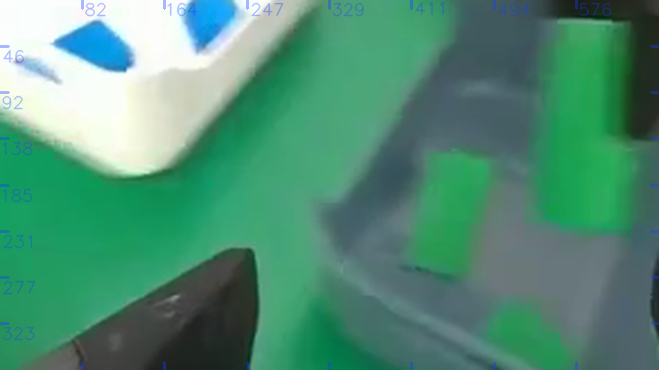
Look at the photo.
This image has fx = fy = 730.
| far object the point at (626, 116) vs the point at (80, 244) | The point at (80, 244). |
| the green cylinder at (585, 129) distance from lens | 208 mm. |
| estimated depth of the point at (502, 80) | 391 mm. |
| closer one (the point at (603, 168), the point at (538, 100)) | The point at (603, 168). |
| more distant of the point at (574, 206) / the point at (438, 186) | The point at (438, 186). |
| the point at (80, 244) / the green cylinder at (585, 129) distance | 224 mm. |
